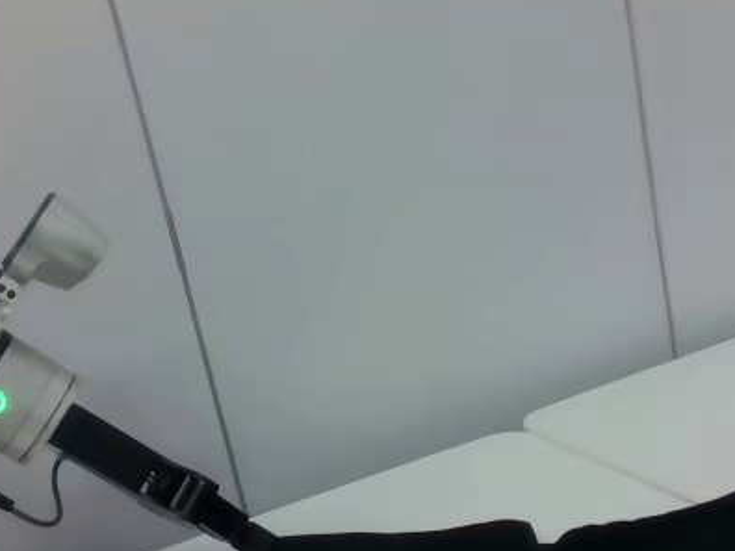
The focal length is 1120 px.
**Question:** Distance from the surface at (672, 112) to the surface at (349, 468)?
a: 24 cm
b: 63 cm
c: 39 cm
d: 103 cm
**Answer:** c

**Question:** Depth reading at the surface at (349, 468)?
a: 90 cm
b: 25 cm
c: 47 cm
d: 13 cm
**Answer:** a

**Question:** Looking at this photo, what's the depth of the surface at (672, 112)?
a: 93 cm
b: 171 cm
**Answer:** a

**Question:** i need the depth for the surface at (253, 205)
a: 47 cm
b: 27 cm
c: 83 cm
d: 148 cm
**Answer:** c

**Question:** I'm checking: the surface at (323, 58) further than 30 cm from the camera?
a: No
b: Yes
**Answer:** b

**Question:** Tell me the distance from the camera to the surface at (379, 10).
a: 240 cm
b: 407 cm
c: 142 cm
d: 83 cm
**Answer:** d

**Question:** Estimate the true distance between the surface at (253, 205) and the surface at (307, 260).
a: 6 cm
b: 11 cm
c: 3 cm
d: 2 cm
**Answer:** a

